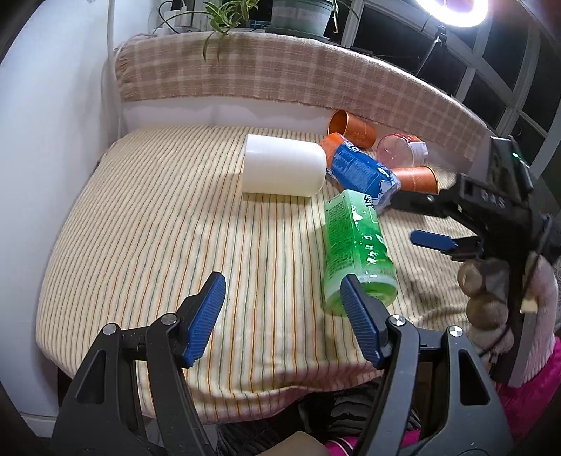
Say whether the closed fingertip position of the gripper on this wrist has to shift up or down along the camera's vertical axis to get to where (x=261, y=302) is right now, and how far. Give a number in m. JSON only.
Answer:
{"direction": "down", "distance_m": 0.038}

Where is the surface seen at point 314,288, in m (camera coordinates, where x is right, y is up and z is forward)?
(0.034, -0.065, 0.206)

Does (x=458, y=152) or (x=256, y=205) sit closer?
(x=256, y=205)

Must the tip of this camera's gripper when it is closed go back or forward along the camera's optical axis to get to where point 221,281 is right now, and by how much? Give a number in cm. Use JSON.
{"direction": "back", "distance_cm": 2.8}

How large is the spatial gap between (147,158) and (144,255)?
196mm

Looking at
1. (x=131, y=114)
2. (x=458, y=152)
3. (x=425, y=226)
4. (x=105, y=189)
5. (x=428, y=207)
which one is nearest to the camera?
(x=428, y=207)

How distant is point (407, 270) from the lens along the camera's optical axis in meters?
0.237

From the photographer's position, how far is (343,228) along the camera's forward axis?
7.52 inches

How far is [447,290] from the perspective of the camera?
0.737 feet

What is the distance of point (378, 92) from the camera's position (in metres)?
0.343

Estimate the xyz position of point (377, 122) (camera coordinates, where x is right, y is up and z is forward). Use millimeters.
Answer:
(207, 217, 396)

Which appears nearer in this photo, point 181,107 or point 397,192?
point 397,192

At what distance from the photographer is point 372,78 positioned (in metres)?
0.321

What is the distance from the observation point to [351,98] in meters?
0.359

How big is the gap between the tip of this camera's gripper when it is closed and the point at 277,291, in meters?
0.073

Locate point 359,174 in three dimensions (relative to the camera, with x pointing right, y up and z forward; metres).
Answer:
(0.103, 0.062, 0.263)

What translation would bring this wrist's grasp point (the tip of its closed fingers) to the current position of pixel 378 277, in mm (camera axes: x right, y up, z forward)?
(73, -6, 15)

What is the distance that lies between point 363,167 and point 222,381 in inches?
11.10

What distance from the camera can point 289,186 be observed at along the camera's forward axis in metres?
0.248

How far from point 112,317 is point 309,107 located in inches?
17.68

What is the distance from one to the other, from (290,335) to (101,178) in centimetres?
36.2

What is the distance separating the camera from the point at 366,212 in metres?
0.199

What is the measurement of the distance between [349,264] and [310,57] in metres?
0.353

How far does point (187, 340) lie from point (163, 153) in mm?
342

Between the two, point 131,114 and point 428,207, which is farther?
point 131,114

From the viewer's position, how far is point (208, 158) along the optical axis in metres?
0.314

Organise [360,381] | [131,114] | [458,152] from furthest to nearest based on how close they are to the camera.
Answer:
[458,152] → [131,114] → [360,381]
